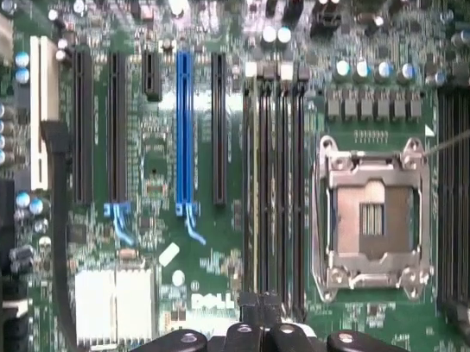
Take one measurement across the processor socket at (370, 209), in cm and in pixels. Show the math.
Real size ≈ 8.4 cm
Endpoints: (369, 152), (372, 287)
Apparent size = √((372 - 369)² + (287 - 152)²) = 135 px
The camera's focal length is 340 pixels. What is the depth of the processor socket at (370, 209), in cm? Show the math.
Depth = focal length · real size / apparent size = 340 · 8.4 / 135 = 21.2 cm
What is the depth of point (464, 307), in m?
0.204
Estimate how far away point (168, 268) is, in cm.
20.8
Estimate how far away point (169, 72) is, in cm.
20.8
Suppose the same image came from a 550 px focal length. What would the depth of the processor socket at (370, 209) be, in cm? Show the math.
Depth = focal length · real size / apparent size = 550 · 8.4 / 135 = 34.2 cm
